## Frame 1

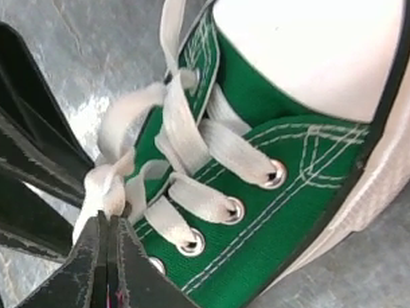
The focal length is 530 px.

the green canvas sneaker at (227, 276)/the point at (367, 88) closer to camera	The point at (367, 88)
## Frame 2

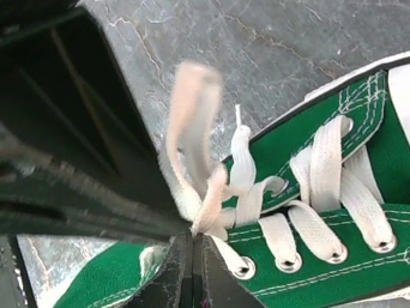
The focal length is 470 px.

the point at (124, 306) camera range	0.090 m
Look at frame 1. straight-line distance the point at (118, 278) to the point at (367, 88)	0.090 m
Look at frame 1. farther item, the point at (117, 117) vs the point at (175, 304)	The point at (117, 117)
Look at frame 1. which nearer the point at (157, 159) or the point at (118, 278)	The point at (118, 278)
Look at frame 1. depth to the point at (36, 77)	0.178 m
